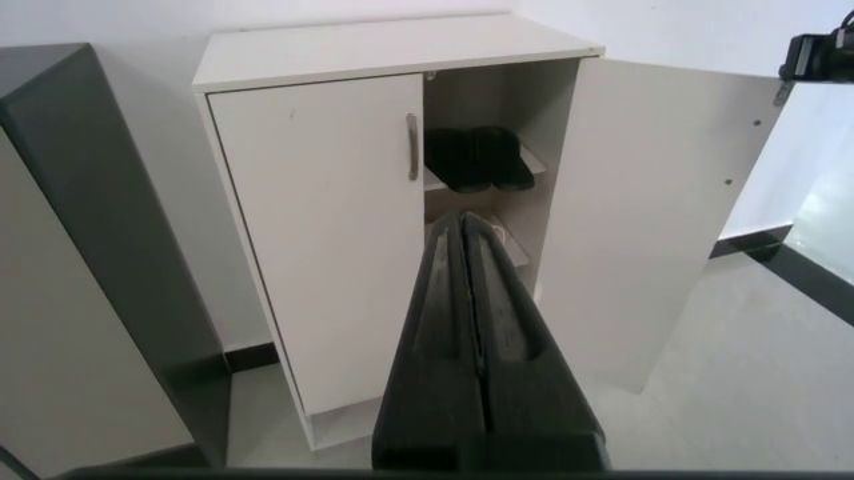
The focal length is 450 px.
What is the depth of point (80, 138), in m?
0.553
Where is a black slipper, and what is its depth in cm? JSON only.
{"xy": [449, 160], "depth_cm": 71.4}
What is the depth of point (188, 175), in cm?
77.5
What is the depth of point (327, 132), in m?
0.520
